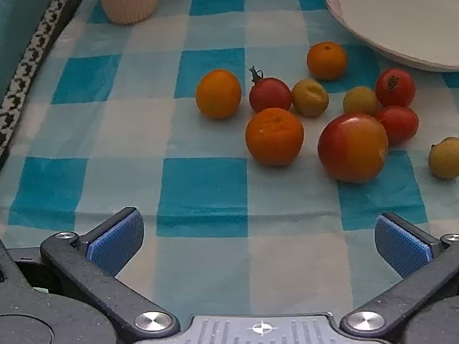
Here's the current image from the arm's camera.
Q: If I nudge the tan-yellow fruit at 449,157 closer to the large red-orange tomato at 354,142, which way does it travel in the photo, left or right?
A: left
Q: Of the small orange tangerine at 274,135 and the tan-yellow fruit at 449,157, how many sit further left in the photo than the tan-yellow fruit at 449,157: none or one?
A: one
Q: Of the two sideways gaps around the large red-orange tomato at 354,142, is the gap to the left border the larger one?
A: yes
